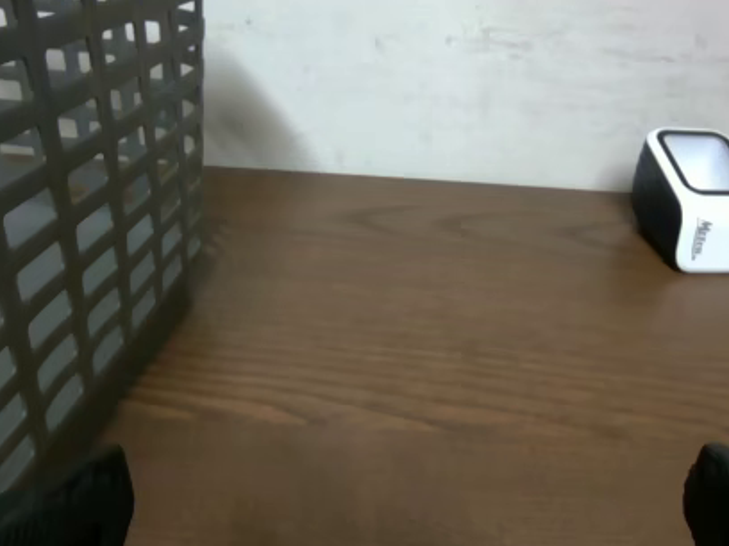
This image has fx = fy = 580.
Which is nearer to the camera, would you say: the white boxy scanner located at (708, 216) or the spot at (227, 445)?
spot at (227, 445)
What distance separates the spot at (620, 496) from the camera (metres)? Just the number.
0.282
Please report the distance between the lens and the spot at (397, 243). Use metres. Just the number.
0.495
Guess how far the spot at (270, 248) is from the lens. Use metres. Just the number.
0.481
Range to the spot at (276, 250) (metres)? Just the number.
0.478
